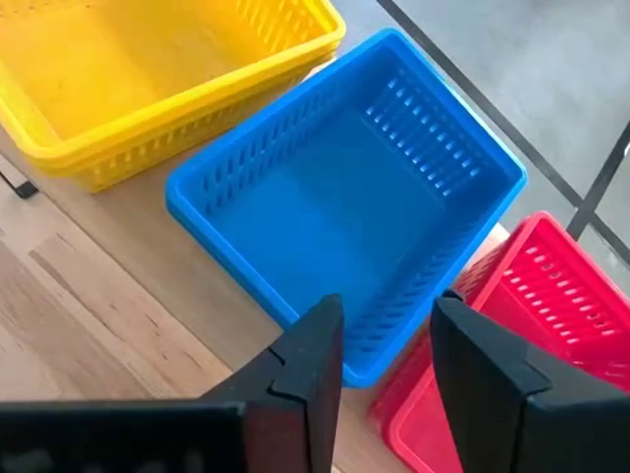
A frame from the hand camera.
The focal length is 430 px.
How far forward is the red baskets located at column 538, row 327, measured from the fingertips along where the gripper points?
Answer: 0.155 metres
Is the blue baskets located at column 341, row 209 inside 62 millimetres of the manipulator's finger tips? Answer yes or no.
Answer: no
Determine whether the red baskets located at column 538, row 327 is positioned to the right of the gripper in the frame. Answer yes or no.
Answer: yes
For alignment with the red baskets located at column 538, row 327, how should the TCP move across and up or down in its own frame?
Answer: 0.121 metres right, then 0.104 metres down
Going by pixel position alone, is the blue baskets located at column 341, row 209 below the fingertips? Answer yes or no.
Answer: no
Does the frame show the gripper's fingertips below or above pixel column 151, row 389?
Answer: above
